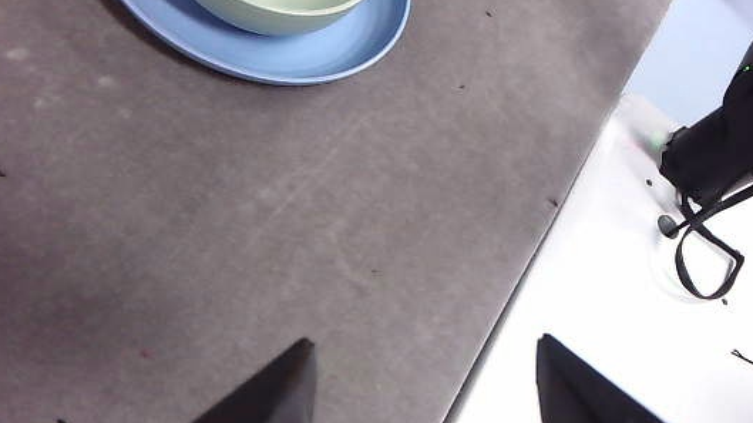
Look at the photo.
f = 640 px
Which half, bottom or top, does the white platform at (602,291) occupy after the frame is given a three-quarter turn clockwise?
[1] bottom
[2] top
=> [2]
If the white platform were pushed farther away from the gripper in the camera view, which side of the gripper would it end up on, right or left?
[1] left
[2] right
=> [2]
